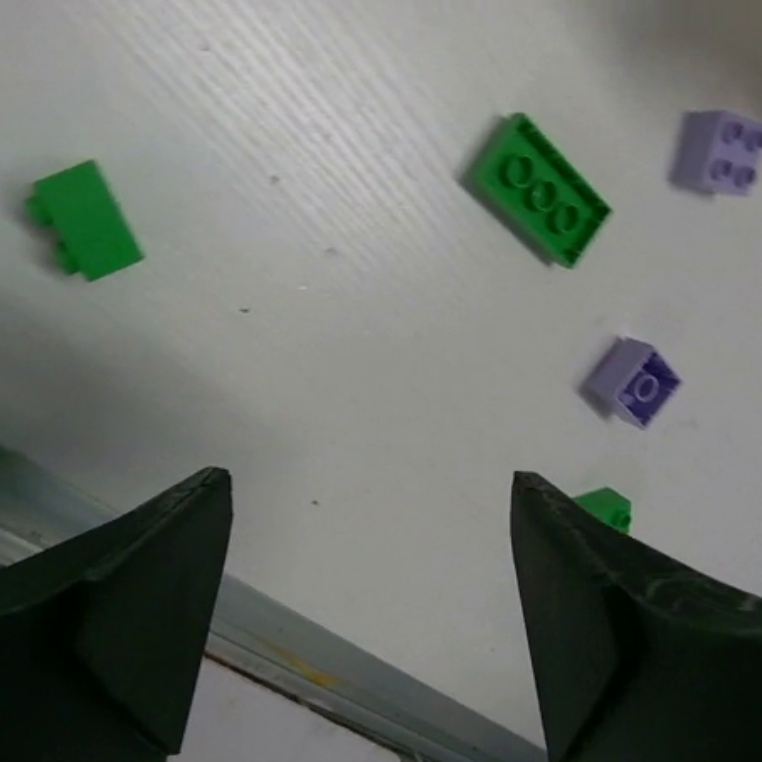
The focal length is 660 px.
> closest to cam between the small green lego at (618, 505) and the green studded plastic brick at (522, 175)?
The green studded plastic brick.
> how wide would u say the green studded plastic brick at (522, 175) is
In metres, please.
0.035 metres.
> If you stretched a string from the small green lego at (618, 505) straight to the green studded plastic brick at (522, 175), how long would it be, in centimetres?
18.0 centimetres.
